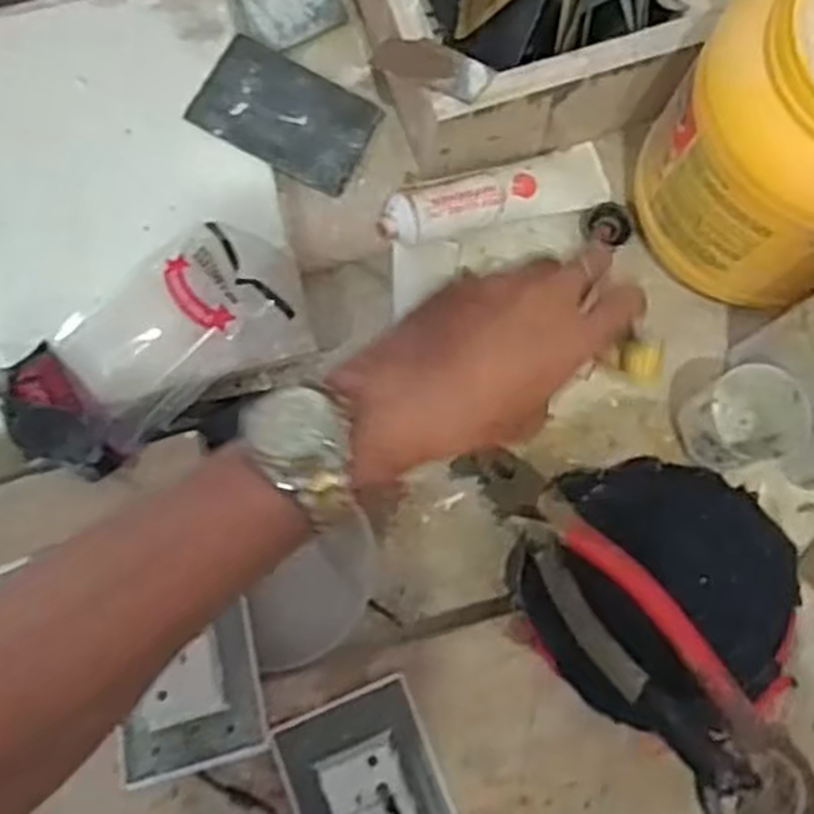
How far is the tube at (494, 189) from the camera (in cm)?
62.6
